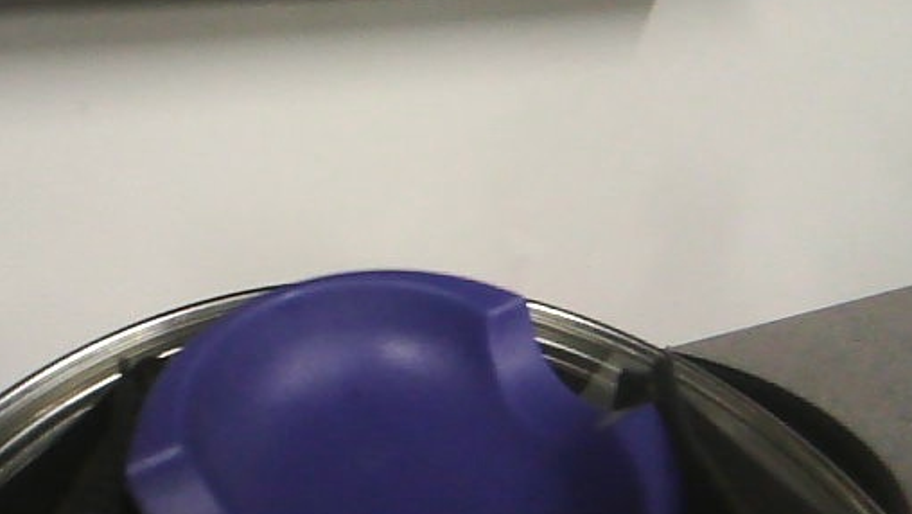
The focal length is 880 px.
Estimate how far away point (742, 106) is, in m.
0.615
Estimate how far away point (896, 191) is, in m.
0.712
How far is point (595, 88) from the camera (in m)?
0.559
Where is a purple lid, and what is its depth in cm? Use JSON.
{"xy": [367, 462], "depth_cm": 9.9}
